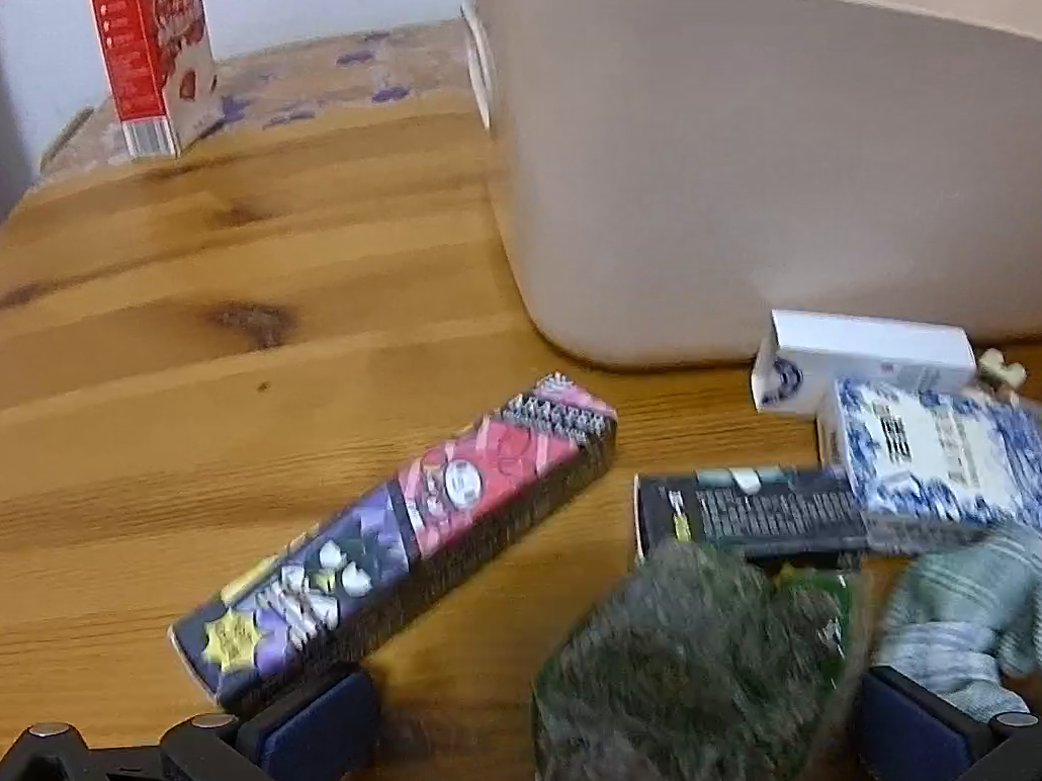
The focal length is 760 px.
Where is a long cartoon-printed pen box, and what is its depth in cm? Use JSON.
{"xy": [351, 582], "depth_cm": 14.5}
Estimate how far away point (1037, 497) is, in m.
0.17
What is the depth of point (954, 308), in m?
0.21
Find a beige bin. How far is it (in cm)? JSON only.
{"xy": [732, 116], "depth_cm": 15.0}
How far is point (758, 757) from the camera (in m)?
0.13
